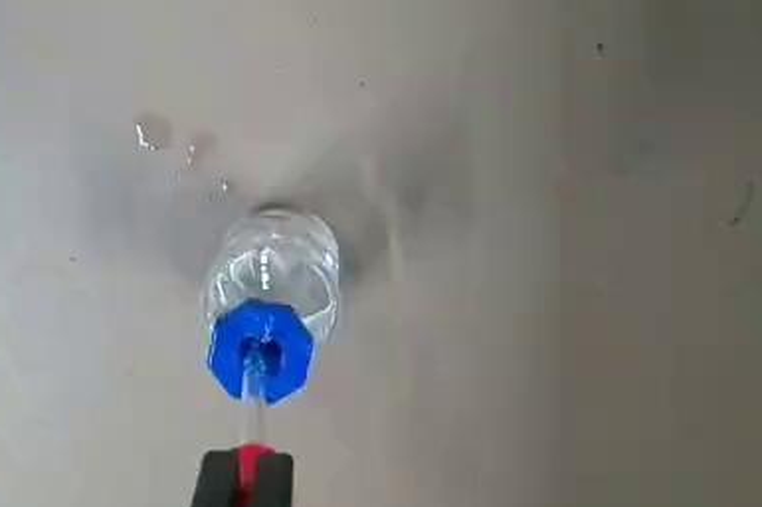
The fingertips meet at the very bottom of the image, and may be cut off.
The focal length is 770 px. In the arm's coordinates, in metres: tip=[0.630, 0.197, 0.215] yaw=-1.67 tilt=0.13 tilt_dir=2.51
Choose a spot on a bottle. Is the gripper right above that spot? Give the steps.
Bottle: pixel (272, 288)
Going straight down, the gripper lands at: (290, 311)
Error right in the picture ≈ -0.008 m
Error up in the picture ≈ 0.001 m
Picture right, in the arm's axes = (cos(yaw), sin(yaw)) = (cos(-1.67), sin(-1.67)) = (-0.099, -0.995)
Picture up, in the arm's axes = (-sin(yaw), cos(yaw)) = (0.995, -0.099)
Move = error right * picture right + error up * picture up = -0.008 * (-0.099, -0.995) + 0.001 * (0.995, -0.099) = (0.002, 0.008) m
Target = tip + move = (0.630, 0.197) + (0.002, 0.008) = (0.632, 0.205) m
Distance to move = sqrt(0.002^2 + 0.008^2) = 0.008 m
Lined up (within 0.02 m)? 0.008 < 0.02, so yes
